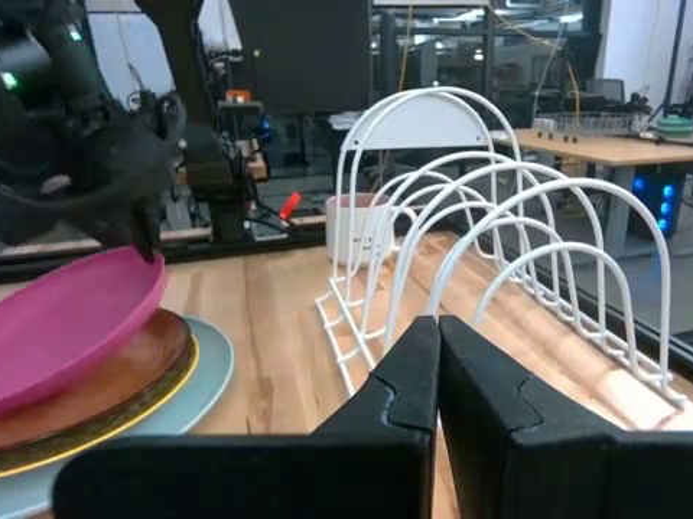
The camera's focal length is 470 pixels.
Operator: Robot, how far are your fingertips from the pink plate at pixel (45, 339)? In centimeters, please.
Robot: The fingertips are 44.9 cm from the pink plate at pixel (45, 339).
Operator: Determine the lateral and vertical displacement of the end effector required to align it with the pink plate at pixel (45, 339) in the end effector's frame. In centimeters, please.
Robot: To center the pink plate at pixel (45, 339) on the tool axis, the gripper moves 32.9 cm to the left and 15.8 cm down.
